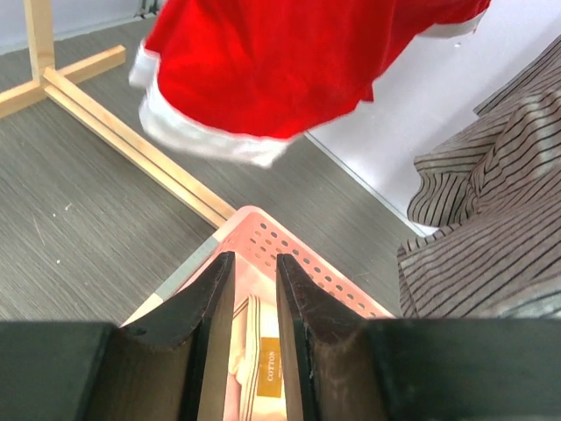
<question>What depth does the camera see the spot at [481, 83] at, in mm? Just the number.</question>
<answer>491</answer>
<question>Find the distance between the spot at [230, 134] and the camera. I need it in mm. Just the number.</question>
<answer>173</answer>
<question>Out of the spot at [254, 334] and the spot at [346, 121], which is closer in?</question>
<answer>spot at [254, 334]</answer>
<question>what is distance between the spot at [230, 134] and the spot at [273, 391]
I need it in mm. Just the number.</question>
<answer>277</answer>
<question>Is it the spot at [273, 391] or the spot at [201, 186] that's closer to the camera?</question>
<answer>spot at [273, 391]</answer>
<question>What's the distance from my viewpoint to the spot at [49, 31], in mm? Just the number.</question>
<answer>414</answer>
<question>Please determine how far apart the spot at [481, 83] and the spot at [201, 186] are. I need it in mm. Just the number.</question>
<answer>374</answer>
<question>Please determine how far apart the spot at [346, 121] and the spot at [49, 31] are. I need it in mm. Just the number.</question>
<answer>425</answer>
